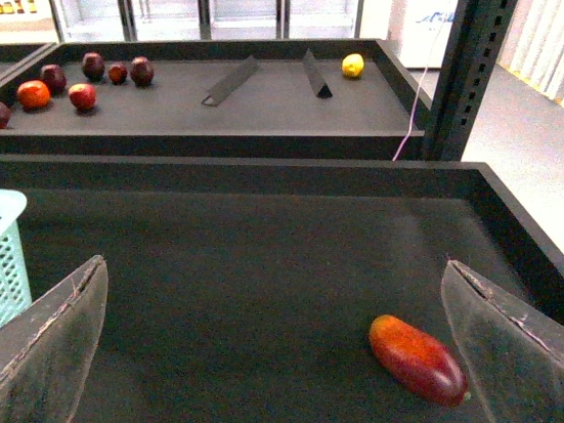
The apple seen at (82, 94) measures 6.9 cm across.
